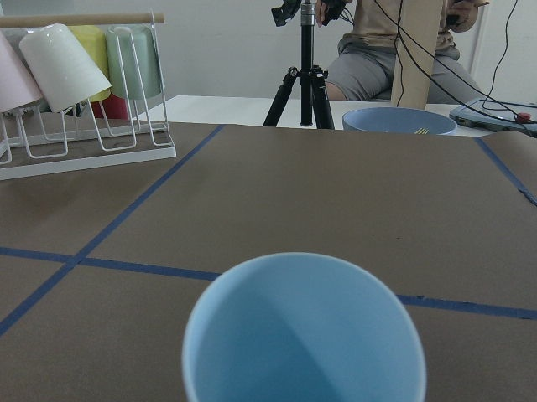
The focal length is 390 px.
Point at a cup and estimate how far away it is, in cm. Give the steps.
Location: (68, 75)
Edges: (35, 78), (86, 51)
Apparent span = √((86 - 35)² + (78 - 51)²) = 58 px
True span ≈ 6.3 cm
Distance from the camera = focal length · true span / apparent span = 390 · 6.3 / 58 = 42.4 cm
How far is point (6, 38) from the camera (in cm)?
44.6
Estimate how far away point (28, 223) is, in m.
0.371
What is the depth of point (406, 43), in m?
1.081
